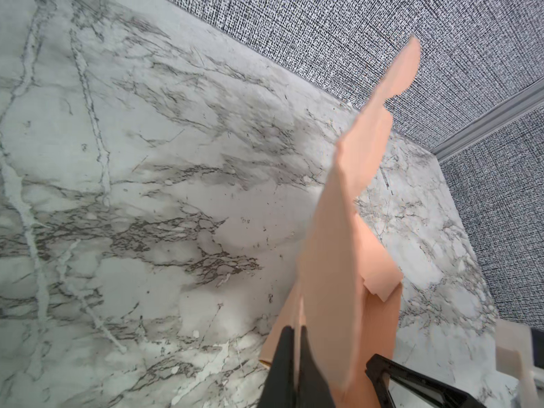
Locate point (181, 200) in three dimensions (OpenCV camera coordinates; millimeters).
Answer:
(-82, -3, 219)

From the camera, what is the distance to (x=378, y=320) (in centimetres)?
23.4

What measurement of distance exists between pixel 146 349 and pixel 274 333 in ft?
0.315

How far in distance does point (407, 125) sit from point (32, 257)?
68.9 cm

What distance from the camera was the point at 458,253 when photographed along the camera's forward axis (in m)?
0.447

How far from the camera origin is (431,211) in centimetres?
46.3

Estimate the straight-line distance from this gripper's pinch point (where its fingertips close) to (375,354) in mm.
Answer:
165

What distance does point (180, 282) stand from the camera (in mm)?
191

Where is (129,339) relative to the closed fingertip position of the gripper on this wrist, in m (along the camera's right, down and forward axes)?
(-0.105, 0.034, 0.071)

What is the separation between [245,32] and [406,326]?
1.589 feet

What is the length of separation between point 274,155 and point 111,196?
0.176 metres

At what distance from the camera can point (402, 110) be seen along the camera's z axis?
531 mm

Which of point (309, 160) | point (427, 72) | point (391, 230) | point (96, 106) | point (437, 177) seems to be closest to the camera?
point (96, 106)

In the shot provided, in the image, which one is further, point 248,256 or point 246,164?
point 246,164

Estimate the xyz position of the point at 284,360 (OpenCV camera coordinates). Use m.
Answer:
(0.004, 0.047, 0.072)

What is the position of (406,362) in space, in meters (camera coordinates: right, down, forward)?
(0.168, 0.185, 0.266)

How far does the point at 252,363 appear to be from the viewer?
190 mm

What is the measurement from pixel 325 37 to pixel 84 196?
41.3 centimetres

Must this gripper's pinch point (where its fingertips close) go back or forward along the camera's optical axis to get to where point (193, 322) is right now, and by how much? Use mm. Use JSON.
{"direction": "forward", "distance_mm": 92}

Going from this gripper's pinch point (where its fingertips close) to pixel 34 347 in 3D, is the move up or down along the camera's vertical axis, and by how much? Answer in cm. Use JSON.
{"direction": "down", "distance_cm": 2.4}

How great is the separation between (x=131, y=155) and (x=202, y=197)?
2.67 inches

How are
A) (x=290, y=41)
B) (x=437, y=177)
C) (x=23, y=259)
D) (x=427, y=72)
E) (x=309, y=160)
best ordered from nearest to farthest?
(x=23, y=259) < (x=309, y=160) < (x=290, y=41) < (x=427, y=72) < (x=437, y=177)

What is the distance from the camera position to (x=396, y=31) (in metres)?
0.391

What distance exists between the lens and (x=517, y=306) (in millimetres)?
456

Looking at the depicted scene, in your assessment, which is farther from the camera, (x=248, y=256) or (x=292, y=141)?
(x=292, y=141)

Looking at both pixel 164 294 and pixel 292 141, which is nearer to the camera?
pixel 164 294

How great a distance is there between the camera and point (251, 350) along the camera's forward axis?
0.194 meters
